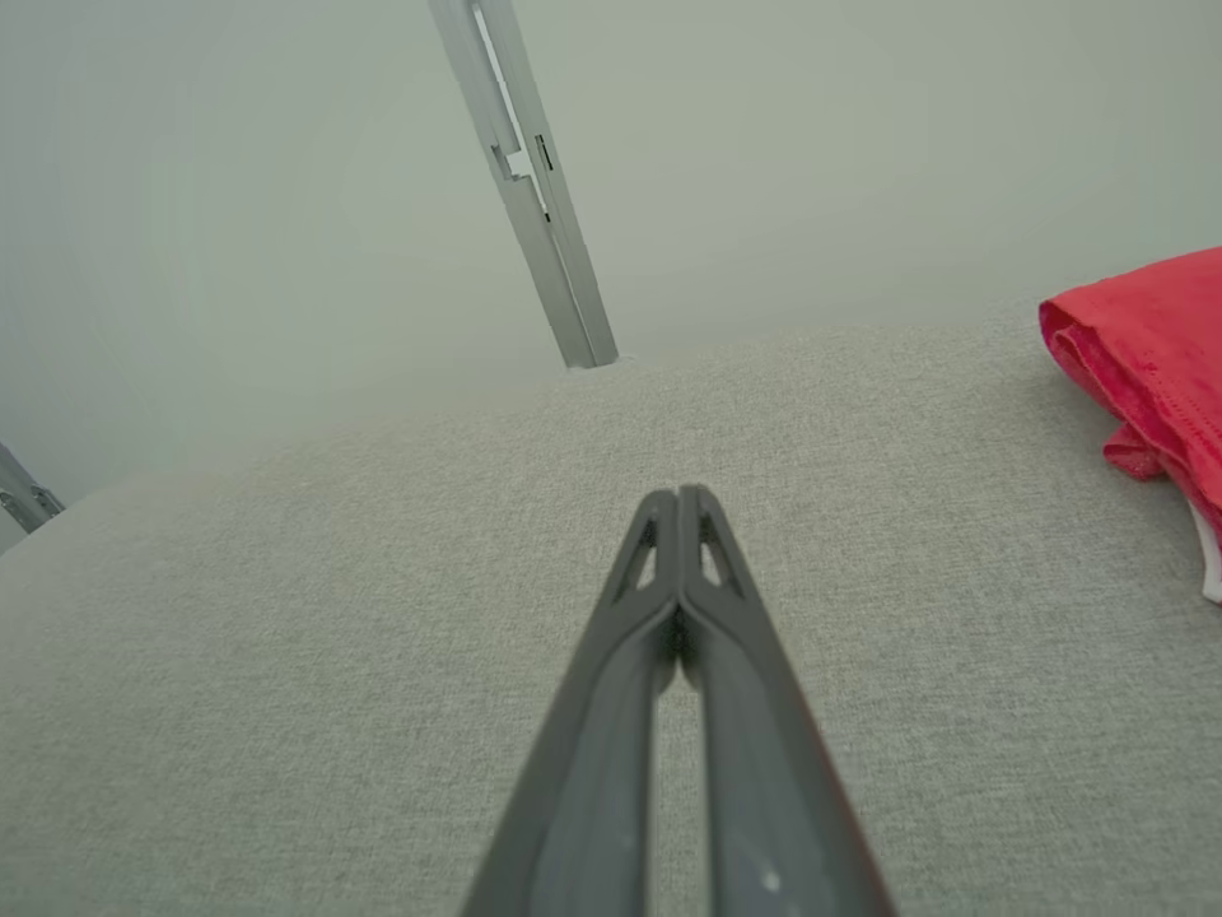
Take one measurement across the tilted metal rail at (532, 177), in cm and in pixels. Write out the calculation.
Physical size ~ 7.6 cm
Edges: (498, 189), (562, 168)
Size in pixels = sqrt((562 - 498)**2 + (189 - 168)**2) = 67 px
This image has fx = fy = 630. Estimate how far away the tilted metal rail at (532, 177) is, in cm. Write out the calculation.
Depth = focal length * physical size / size in pixels = 630 * 7.6 / 67 = 71.5 cm
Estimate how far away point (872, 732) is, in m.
0.185
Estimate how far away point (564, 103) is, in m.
0.638
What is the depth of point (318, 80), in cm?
64.5
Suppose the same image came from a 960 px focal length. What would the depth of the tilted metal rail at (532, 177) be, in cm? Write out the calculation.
Depth = focal length * physical size / size in pixels = 960 * 7.6 / 67 = 108.9 cm
